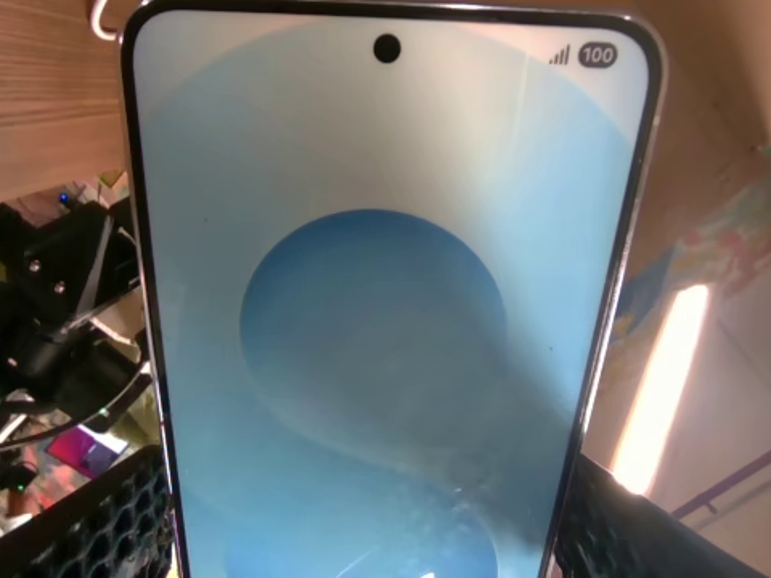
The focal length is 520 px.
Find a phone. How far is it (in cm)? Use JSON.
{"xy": [391, 150], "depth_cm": 7.0}
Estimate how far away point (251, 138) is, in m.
0.070
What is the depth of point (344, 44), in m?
0.065
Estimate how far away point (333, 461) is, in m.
0.087
